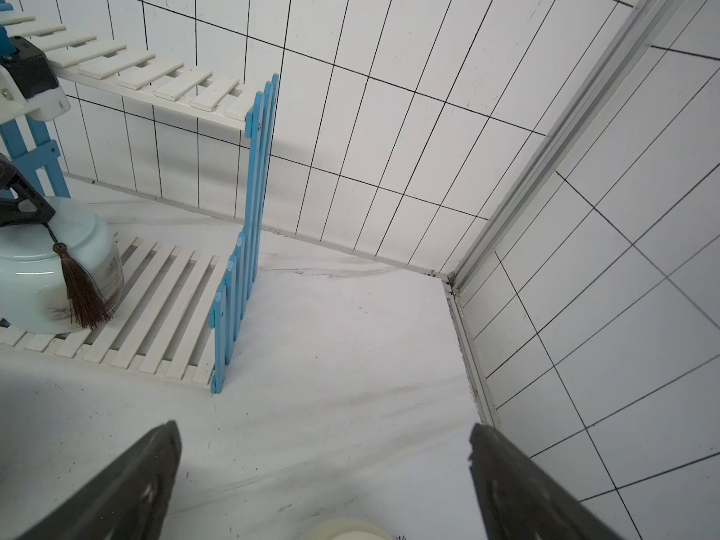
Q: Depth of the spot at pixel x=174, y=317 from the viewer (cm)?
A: 39.4cm.
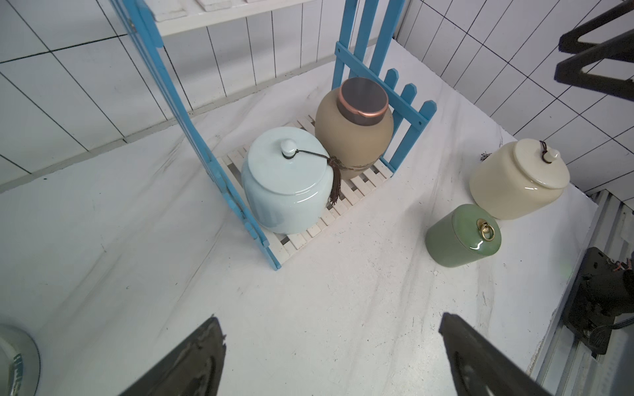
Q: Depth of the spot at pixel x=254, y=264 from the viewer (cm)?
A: 33.7cm.
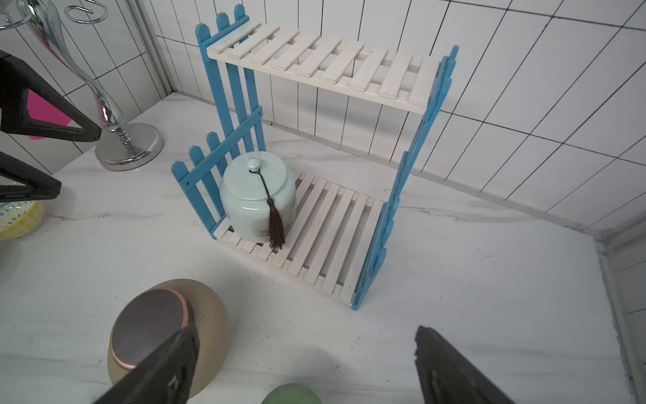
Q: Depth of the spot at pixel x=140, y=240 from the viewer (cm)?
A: 43.0cm.
